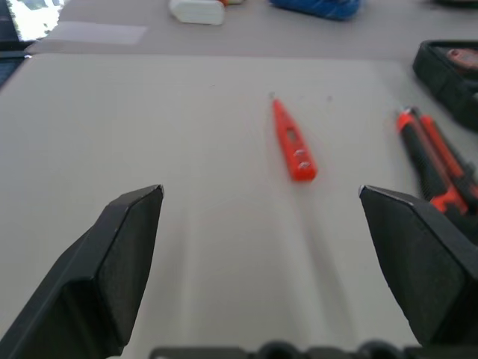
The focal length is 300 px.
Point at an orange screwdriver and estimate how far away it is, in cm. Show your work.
Location: (293, 141)
Edges: (279, 144), (302, 137)
Size in the image = √((302 − 279)² + (144 − 137)²) = 24 px
True size ≈ 1.7 cm
Depth = focal length × true size / size in the image = 300 × 1.7 / 24 = 21.2 cm
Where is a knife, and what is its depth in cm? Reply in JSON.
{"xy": [437, 165], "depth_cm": 20.5}
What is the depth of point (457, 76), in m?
0.269
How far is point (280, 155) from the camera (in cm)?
21.7
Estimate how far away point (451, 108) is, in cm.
26.7
